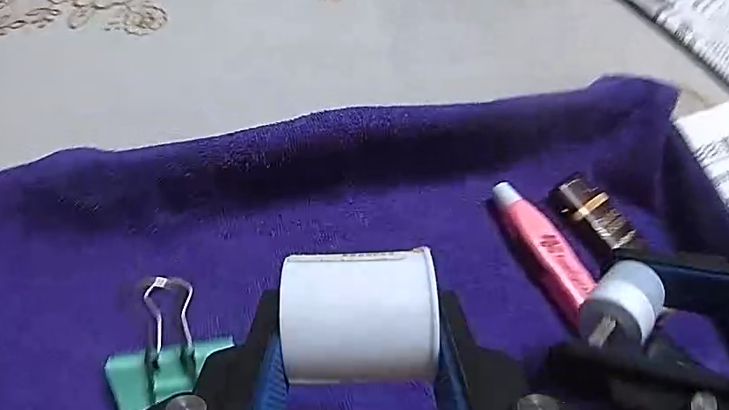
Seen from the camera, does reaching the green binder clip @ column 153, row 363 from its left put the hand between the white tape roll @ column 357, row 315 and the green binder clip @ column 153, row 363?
No.
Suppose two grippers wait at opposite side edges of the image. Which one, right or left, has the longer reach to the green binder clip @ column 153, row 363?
Right.
